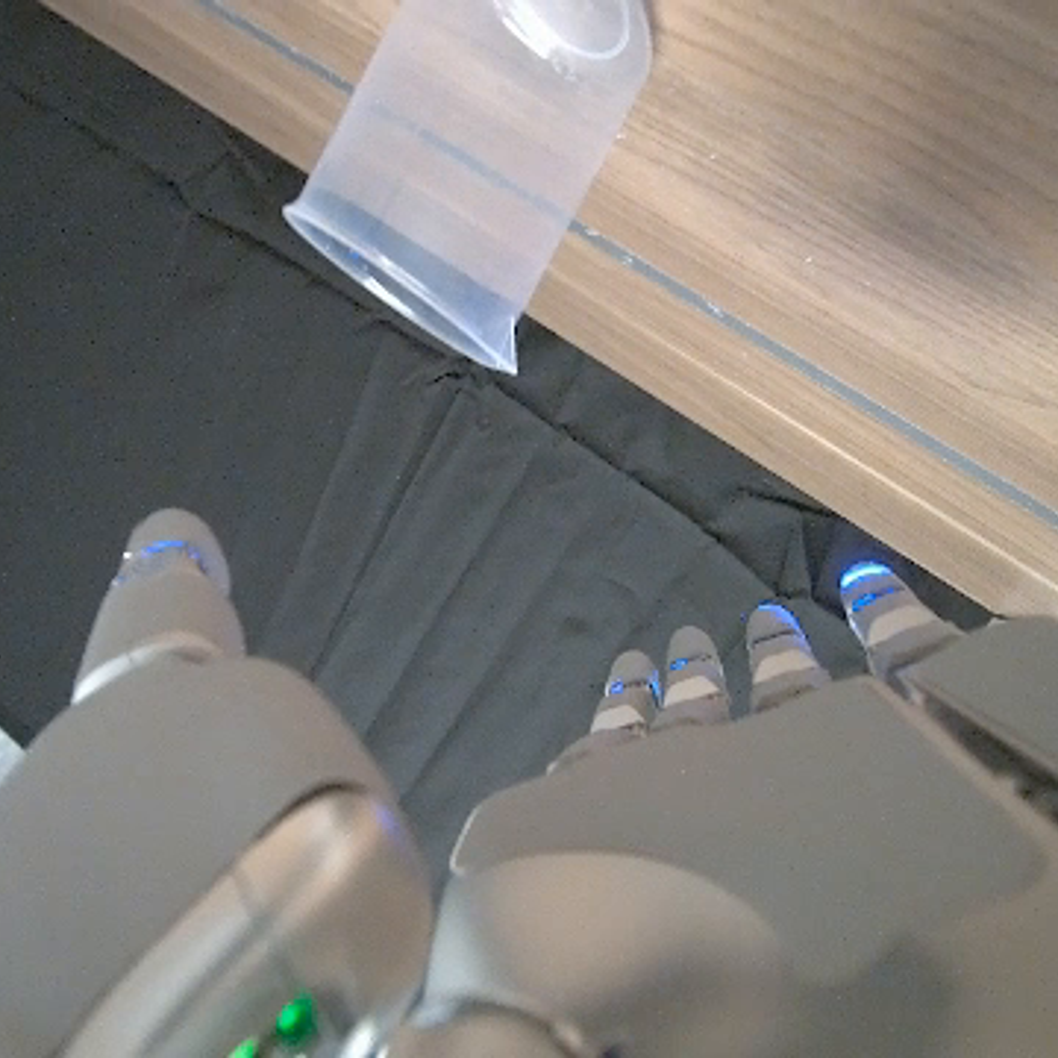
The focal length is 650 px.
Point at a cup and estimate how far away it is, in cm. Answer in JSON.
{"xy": [465, 163], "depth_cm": 16.6}
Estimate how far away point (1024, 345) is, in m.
0.201
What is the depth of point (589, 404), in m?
0.613
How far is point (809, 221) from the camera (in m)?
0.205
